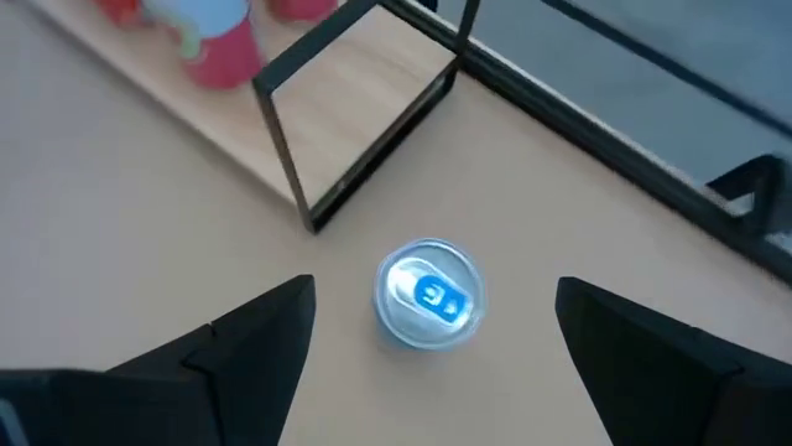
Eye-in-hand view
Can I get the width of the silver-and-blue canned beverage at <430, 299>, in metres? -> 0.053 metres
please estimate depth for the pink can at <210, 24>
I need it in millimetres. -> 257 millimetres
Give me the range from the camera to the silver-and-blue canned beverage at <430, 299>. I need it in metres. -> 0.193 metres
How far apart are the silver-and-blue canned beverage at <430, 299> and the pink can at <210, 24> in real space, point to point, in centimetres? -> 22.4 centimetres
